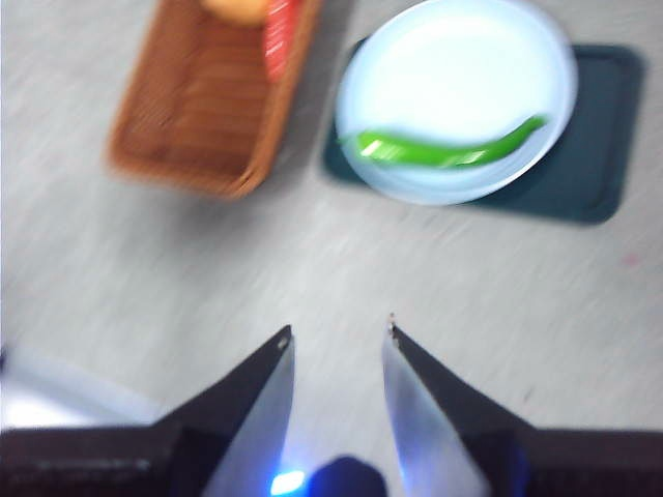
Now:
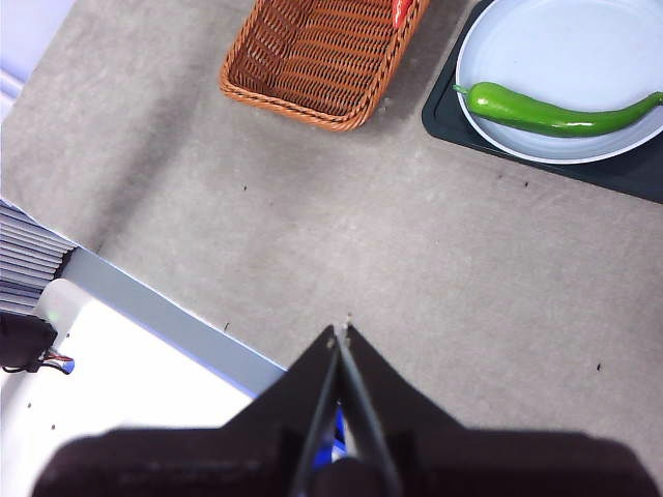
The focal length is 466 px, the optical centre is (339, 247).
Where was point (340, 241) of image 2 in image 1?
[259, 306]
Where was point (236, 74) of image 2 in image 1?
[123, 150]
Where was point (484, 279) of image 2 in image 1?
[405, 324]
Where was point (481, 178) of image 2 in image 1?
[386, 221]
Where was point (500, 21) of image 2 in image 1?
[377, 62]
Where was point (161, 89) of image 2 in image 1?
[52, 172]
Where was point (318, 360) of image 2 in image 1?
on the gripper
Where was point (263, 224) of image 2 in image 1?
[178, 299]
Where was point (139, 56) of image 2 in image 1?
[26, 139]
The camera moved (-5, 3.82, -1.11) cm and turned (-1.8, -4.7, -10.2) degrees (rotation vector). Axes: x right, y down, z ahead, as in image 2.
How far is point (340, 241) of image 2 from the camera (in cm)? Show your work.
In image 1: (259, 306)
Lens distortion: small
Corrected for the turn = (259, 306) rotated by (1.8, 4.7, 10.2) degrees = (290, 279)
Shift in x = 290 − 340 = -50 px
Pixels from centre = 290 − 339 = -49 px
Depth = (focal length × move right − pixels from centre × move ahead) / shift = (466 × (-5) − (-49) × (-1.11)) / (-50) = (-2330 − 54.39) / (-50) = -2384.39 / (-50) = 47.7 cm
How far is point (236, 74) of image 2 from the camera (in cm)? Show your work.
In image 1: (123, 150)
Lens distortion: small
Corrected for the turn = (123, 150) rotated by (1.8, 4.7, 10.2) degrees = (187, 105)
Shift in x = 187 − 236 = -49 px
Pixels from centre = 187 − 339 = -152 px
Depth = (focal length × move right − pixels from centre × move ahead) / shift = (466 × (-5) − (-152) × (-1.11)) / (-49) = (-2330 − 168.72) / (-49) = -2498.72 / (-49) = 51.0 cm
